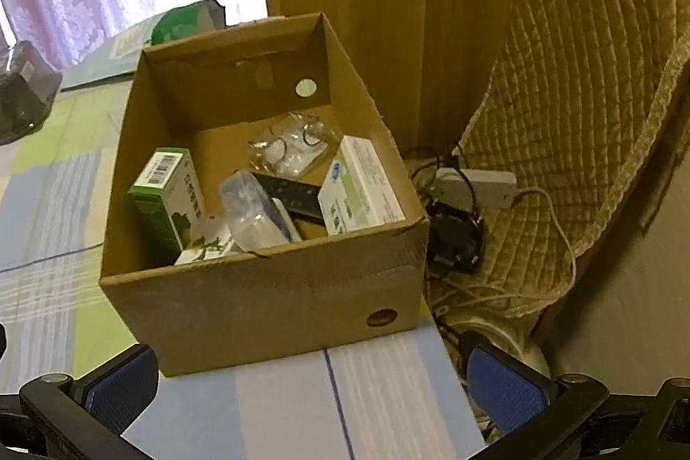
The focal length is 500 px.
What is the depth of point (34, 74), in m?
0.670
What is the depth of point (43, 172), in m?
0.588
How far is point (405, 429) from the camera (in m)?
0.334
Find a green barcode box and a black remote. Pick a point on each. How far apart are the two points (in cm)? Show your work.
Green barcode box: at (168, 199), depth ≈ 37.0 cm
Black remote: at (296, 196), depth ≈ 48.4 cm
Offset in the image plane ≈ 9.6 cm
Depth offset = 48.4 - 37.0 = 11.4 cm
Distance = √(offset in the image plane² + depth offset²) = √(9.6² + 11.4²) = 14.9 cm
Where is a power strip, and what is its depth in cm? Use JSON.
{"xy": [495, 187], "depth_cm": 86.2}
